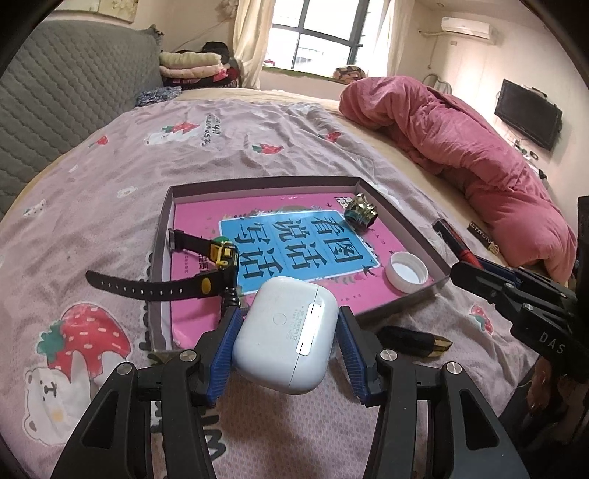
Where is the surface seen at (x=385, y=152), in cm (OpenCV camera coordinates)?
(32.2, -34.1, 67.3)

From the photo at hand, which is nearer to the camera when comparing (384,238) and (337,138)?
(384,238)

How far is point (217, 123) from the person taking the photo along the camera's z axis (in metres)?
0.55

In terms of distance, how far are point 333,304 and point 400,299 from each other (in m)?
0.11

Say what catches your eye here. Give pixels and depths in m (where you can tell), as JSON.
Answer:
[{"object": "white earbud case", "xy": [285, 332], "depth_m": 0.096}, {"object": "metal knob", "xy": [363, 212], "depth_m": 0.280}, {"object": "white cap", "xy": [407, 272]}, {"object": "watch", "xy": [217, 258]}, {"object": "tray", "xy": [168, 221], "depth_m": 0.236}]

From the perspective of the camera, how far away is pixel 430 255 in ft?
0.81

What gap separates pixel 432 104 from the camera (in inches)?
22.83

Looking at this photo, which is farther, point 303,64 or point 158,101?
point 303,64

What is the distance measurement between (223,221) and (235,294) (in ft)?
0.42

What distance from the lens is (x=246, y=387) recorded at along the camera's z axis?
0.15 meters

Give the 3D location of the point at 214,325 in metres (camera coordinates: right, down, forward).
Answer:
(-0.063, 0.060, 0.174)

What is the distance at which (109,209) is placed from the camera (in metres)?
0.24

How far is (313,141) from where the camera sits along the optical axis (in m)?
0.57

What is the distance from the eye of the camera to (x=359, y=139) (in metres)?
0.57

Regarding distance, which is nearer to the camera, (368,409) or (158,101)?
(368,409)

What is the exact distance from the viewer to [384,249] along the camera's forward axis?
0.28 meters

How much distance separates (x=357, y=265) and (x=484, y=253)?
325 millimetres

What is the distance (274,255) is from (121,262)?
0.566 feet
